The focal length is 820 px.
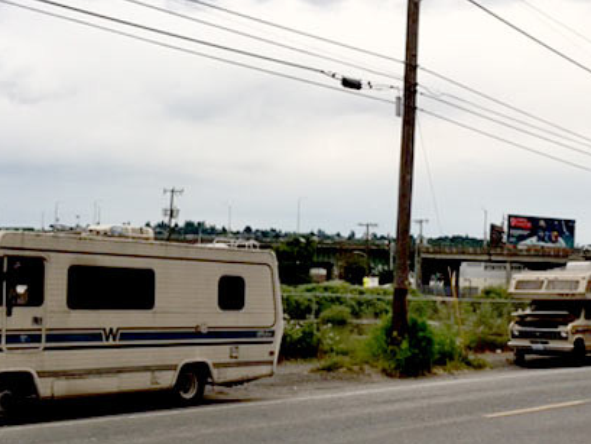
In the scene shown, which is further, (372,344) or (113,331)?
(372,344)

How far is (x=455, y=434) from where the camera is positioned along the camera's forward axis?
10.8m

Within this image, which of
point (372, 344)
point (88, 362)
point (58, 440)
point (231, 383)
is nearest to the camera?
point (58, 440)

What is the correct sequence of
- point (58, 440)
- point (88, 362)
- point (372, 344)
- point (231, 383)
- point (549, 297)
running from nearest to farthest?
1. point (58, 440)
2. point (88, 362)
3. point (231, 383)
4. point (372, 344)
5. point (549, 297)

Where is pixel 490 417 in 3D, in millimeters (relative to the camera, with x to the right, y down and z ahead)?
(2955, 2959, 12450)

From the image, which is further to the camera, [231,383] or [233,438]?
[231,383]

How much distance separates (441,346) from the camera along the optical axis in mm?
20850

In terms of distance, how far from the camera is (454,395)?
1519 centimetres

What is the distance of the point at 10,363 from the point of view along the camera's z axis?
11.0 m

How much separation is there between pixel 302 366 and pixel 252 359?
17.0 feet

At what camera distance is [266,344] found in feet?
48.2

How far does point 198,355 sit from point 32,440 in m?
4.18

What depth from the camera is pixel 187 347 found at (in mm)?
13347

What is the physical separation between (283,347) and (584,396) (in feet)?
24.8

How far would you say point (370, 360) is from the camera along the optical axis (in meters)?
19.8

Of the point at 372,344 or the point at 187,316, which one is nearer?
the point at 187,316

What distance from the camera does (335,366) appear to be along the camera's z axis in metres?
19.0

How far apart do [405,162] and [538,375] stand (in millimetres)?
5997

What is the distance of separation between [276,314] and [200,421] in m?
3.86

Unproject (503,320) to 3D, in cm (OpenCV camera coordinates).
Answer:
(697, 330, 2761)

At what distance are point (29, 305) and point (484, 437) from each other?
645 cm

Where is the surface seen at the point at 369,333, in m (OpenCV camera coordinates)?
(1.98, 2.99, 22.00)

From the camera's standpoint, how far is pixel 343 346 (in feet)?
67.6
